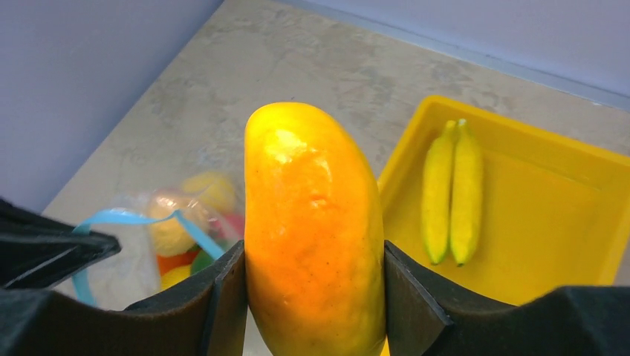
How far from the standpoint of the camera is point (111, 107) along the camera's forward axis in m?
0.620

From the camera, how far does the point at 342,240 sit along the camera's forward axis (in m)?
0.105

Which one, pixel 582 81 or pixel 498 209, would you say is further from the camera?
pixel 582 81

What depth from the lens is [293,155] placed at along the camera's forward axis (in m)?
0.107

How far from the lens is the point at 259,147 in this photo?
0.370 ft

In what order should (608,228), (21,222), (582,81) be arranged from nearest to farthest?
(21,222), (608,228), (582,81)

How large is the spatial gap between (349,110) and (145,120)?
15.39 inches

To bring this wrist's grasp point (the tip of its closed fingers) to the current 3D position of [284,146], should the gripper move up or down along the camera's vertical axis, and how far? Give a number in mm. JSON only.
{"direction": "up", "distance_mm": 38}

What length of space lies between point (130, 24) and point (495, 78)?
631 millimetres

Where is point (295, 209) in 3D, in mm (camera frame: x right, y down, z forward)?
(-8, 9, 105)

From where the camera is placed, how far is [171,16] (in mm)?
635

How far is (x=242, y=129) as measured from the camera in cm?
54.4

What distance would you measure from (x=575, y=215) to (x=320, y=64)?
42.7 centimetres

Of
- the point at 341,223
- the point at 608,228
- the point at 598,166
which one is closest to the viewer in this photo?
the point at 341,223

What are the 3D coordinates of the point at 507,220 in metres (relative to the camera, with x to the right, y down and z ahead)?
(0.230, 0.047, 0.396)

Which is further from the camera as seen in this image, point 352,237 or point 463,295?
point 352,237

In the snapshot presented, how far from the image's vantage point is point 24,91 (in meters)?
0.508

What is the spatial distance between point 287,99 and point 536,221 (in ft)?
1.320

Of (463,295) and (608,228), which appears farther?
(608,228)

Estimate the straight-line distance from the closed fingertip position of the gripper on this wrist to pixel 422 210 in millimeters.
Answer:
281

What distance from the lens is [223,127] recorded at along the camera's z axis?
556 millimetres

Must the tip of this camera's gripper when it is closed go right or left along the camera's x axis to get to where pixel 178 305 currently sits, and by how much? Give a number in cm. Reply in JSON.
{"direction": "left", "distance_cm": 2.7}

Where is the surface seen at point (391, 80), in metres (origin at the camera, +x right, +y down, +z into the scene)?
(0.112, -0.162, 0.511)

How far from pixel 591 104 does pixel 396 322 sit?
1.632ft

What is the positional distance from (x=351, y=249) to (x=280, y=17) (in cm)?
62.6

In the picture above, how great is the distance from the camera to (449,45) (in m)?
0.511

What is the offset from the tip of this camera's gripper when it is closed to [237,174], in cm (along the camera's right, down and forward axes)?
(-13.2, -3.9, 36.7)
